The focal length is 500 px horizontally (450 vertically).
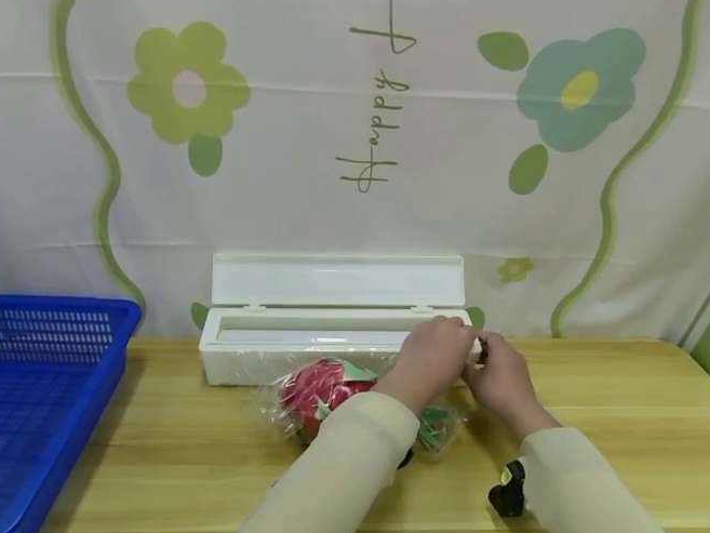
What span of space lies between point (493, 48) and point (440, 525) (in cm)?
53.4

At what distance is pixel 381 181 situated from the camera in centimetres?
63.0

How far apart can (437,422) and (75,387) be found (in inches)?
17.95

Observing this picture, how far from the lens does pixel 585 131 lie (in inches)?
23.82

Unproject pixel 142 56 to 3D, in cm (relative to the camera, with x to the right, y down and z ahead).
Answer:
(-21.6, -23.6, 52.3)

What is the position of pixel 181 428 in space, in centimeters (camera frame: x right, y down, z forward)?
(-20.3, 21.0, 55.7)

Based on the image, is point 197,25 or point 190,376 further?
point 190,376

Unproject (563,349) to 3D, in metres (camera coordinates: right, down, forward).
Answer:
(0.307, 0.137, 0.755)

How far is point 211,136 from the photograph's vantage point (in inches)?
22.79

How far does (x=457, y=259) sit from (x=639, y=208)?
0.225 meters

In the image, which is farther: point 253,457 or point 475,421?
point 475,421

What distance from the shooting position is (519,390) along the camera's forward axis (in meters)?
0.535

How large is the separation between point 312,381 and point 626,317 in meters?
0.510

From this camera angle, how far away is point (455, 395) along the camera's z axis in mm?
632

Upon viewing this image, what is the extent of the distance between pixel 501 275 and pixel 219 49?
469 mm

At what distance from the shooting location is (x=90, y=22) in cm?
50.5

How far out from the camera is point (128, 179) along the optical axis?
23.40 inches

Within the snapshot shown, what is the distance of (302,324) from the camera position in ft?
2.176

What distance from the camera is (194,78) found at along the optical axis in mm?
543

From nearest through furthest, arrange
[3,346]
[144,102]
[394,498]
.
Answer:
[394,498], [144,102], [3,346]

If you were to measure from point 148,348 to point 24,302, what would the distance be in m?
0.170

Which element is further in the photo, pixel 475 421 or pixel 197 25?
pixel 475 421

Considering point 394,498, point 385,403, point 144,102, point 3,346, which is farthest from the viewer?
point 3,346
